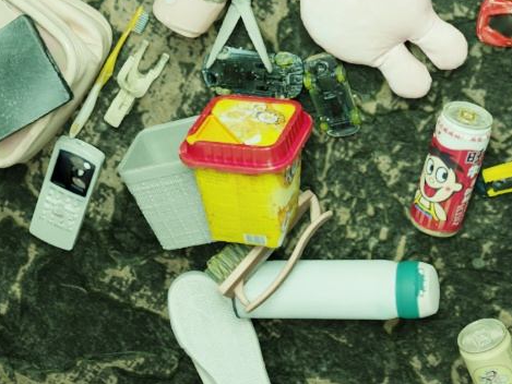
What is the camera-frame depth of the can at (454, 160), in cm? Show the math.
Edge pixels: (472, 103), (429, 234)
Real span parallel to the image plane: about 13.9 cm
Span in the image = sqrt((472 - 429)^2 + (234 - 103)^2) = 138 px
Focal length: about 1000 px
Distance = focal length * real span / span in the image = 1000 * 13.9 / 138 = 100.7 cm
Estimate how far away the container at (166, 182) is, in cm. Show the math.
Edge pixels: (155, 125), (171, 249)
Real span parallel to the image plane: about 13.5 cm
Span in the image = sqrt((171 - 155)^2 + (249 - 125)^2) = 125 px
Distance = focal length * real span / span in the image = 1000 * 13.5 / 125 = 108.0 cm
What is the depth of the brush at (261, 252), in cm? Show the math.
Edge pixels: (318, 197), (228, 297)
Real span parallel to the image plane: about 14.4 cm
Span in the image = sqrt((318 - 228)^2 + (297 - 197)^2) = 135 px
Distance = focal length * real span / span in the image = 1000 * 14.4 / 135 = 106.7 cm
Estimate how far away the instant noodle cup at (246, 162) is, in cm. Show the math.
Edge pixels: (245, 95), (245, 243)
Real span parallel to the image plane: about 14.8 cm
Span in the image = 243 - 95 = 148 px
Distance = focal length * real span / span in the image = 1000 * 14.8 / 148 = 100.0 cm
